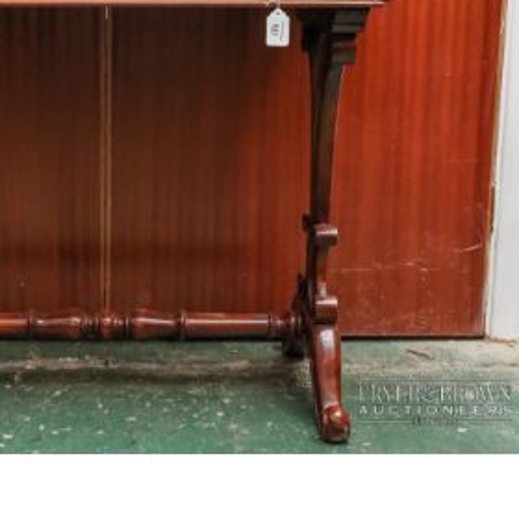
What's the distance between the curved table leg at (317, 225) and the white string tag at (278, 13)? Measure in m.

~0.37 meters

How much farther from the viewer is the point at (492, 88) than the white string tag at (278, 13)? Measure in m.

~0.42 meters

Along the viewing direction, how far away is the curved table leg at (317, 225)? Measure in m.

~1.88 meters

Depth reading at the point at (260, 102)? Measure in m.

~2.11 meters

